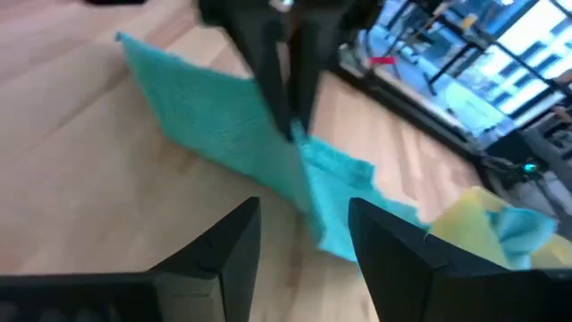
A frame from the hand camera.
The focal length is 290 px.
[request] Tell me how the hand must move, in its own frame, to be at the teal towel at column 523, row 227.
[reply] The move that takes the tool tip to the teal towel at column 523, row 227, in its own frame, is 10.1 inches to the right, 5.1 inches down and 7.1 inches forward.
